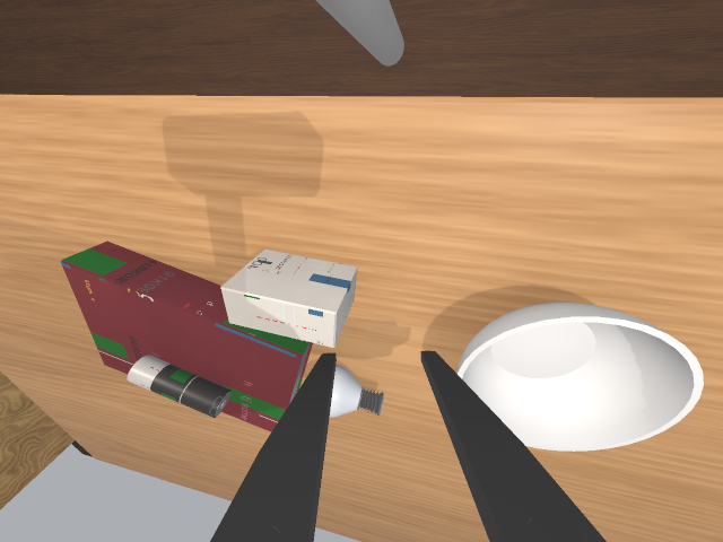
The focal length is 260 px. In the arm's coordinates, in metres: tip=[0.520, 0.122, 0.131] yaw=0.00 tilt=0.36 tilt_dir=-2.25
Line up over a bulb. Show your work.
Bulb: pixel (351, 395)
Spot straight below the gripper: (386, 315)
Gap right in the picture ≈ -0.020 m
Gap up in the picture ≈ -0.057 m
Picture right, in the arm's axes = (cos(yaw), sin(yaw)) = (cos(0.00), sin(0.00)) = (1.000, 0.000)
Picture up, in the arm's axes = (-sin(yaw), cos(yaw)) = (0.000, 1.000)
Move = gap right * picture right + gap up * picture up = -0.020 * (1.000, 0.000) + (-0.057) * (0.000, 1.000) = (-0.020, -0.057) m
Target = tip + move = (0.520, 0.122) + (-0.020, -0.057) = (0.500, 0.065) m
Length of the move = sqrt((-0.020)^2 + (-0.057)^2) = 0.060 m
Lined up before the move (within 0.02 m)? 0.060 >= 0.02, so no
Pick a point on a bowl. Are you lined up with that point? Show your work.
Bowl: pixel (581, 376)
Spot straight below the gripper: (386, 315)
Gap right in the picture ≈ 0.120 m
Gap up in the picture ≈ -0.022 m
Picture right, in the arm's axes = (cos(yaw), sin(yaw)) = (cos(0.00), sin(0.00)) = (1.000, 0.000)
Picture up, in the arm's axes = (-sin(yaw), cos(yaw)) = (0.000, 1.000)
Move = gap right * picture right + gap up * picture up = 0.120 * (1.000, 0.000) + (-0.022) * (0.000, 1.000) = (0.120, -0.022) m
Target = tip + move = (0.520, 0.122) + (0.120, -0.022) = (0.640, 0.100) m
Length of the move = sqrt(0.120^2 + (-0.022)^2) = 0.122 m
Lined up (within 0.02 m)? 0.122 >= 0.02, so no
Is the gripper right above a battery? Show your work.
Battery: pixel (180, 385)
Spot straight below the gripper: (386, 315)
Gap right in the picture ≈ -0.146 m
Gap up in the picture ≈ -0.053 m
Picture right, in the arm's axes = (cos(yaw), sin(yaw)) = (cos(0.00), sin(0.00)) = (1.000, 0.000)
Picture up, in the arm's axes = (-sin(yaw), cos(yaw)) = (0.000, 1.000)
Move = gap right * picture right + gap up * picture up = -0.146 * (1.000, 0.000) + (-0.053) * (0.000, 1.000) = (-0.146, -0.053) m
Target = tip + move = (0.520, 0.122) + (-0.146, -0.053) = (0.374, 0.069) m
Length of the move = sqrt((-0.146)^2 + (-0.053)^2) = 0.155 m
Lined up (within 0.02 m)? 0.155 >= 0.02, so no
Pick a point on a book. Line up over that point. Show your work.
Book: pixel (183, 330)
Spot straight below the gripper: (386, 315)
Gap right in the picture ≈ -0.138 m
Gap up in the picture ≈ -0.010 m
Picture right, in the arm's axes = (cos(yaw), sin(yaw)) = (cos(0.00), sin(0.00)) = (1.000, 0.000)
Picture up, in the arm's axes = (-sin(yaw), cos(yaw)) = (0.000, 1.000)
Move = gap right * picture right + gap up * picture up = -0.138 * (1.000, 0.000) + (-0.010) * (0.000, 1.000) = (-0.138, -0.010) m
Target = tip + move = (0.520, 0.122) + (-0.138, -0.010) = (0.382, 0.112) m
Length of the move = sqrt((-0.138)^2 + (-0.010)^2) = 0.138 m
Lined up before the move (within 0.02 m)? 0.138 >= 0.02, so no
